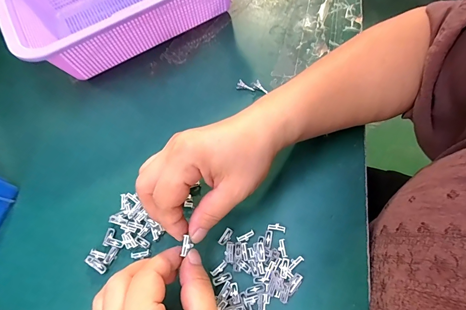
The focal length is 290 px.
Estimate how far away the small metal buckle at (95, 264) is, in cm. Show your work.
Edges: (86, 257), (106, 272)
Physical size ≈ 2.3 cm
Size in the image = sqrt((106 - 86)^2 + (272 - 257)^2) = 25 px
Distance = focal length * physical size / size in the image = 290 * 2.3 / 25 = 26.7 cm
